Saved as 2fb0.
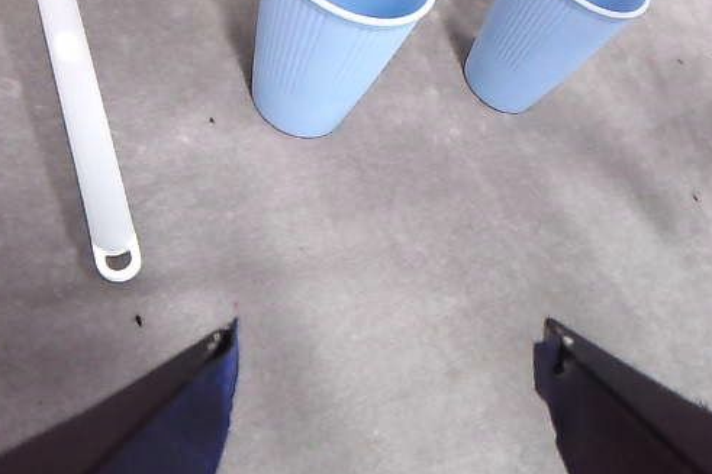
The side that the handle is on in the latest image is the left.
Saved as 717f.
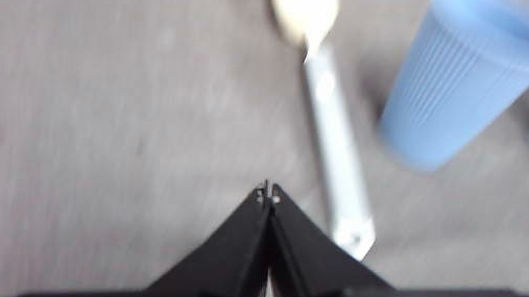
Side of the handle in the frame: right.
